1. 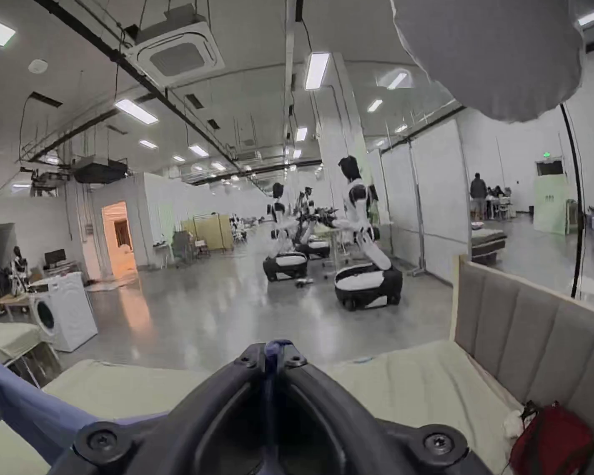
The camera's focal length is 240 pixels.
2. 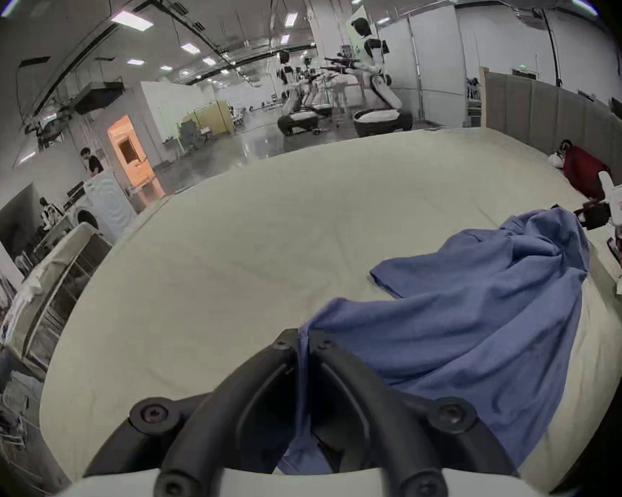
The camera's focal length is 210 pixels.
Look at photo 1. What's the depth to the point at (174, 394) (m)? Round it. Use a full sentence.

The depth of the point at (174, 394) is 0.7 m.

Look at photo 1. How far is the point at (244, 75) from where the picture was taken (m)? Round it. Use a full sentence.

The scene depth at the point at (244, 75) is 5.5 m.

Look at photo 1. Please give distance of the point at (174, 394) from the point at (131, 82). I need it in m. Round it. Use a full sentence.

The 3D distance between the point at (174, 394) and the point at (131, 82) comes to 6.1 m.

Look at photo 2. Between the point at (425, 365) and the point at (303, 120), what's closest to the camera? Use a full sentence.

Weighing the point at (425, 365) against the point at (303, 120) for camera distance, the nearer is the point at (425, 365).

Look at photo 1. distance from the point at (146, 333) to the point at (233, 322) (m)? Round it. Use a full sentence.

A string stretched from the point at (146, 333) to the point at (233, 322) would measure 1.1 m.

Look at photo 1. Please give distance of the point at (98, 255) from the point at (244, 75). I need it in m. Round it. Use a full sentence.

The estimated distance from the point at (244, 75) to the point at (98, 255) is 7.2 m.

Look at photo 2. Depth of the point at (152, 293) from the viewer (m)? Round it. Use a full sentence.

The camera's distance to the point at (152, 293) comes out to 0.3 m.

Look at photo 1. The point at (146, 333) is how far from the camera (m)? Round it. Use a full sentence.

From where the picture was taken, the point at (146, 333) is about 2.2 m away.

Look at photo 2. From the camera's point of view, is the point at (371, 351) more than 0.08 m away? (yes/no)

Yes.

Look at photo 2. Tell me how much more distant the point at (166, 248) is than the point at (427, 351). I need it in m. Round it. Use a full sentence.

Depth-wise, the point at (166, 248) exceeds the point at (427, 351) by 0.3 m.

